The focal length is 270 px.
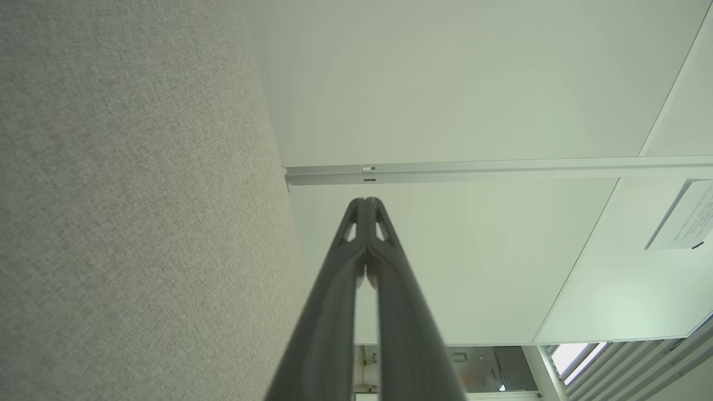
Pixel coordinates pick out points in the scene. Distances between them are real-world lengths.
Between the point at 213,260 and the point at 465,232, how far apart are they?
2.347ft

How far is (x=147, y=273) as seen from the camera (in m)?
0.16

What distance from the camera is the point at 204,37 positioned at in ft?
0.70

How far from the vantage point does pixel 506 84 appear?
0.57 meters

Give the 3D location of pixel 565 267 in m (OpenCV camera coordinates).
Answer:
(0.665, 0.233, 0.856)

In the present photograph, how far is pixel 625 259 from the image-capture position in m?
0.83

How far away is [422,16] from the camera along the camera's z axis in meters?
0.50

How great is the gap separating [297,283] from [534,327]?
1034mm

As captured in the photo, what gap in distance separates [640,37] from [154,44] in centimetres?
83.5

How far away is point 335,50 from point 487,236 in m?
0.64

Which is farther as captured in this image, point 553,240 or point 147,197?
point 553,240

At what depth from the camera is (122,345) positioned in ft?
0.46

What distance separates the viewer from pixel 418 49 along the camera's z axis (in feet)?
1.75

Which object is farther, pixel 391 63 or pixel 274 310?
pixel 391 63

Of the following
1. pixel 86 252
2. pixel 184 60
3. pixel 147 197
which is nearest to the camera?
pixel 86 252

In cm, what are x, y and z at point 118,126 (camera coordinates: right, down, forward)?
(-12.6, -3.6, 14.0)

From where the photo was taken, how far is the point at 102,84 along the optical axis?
0.13 m
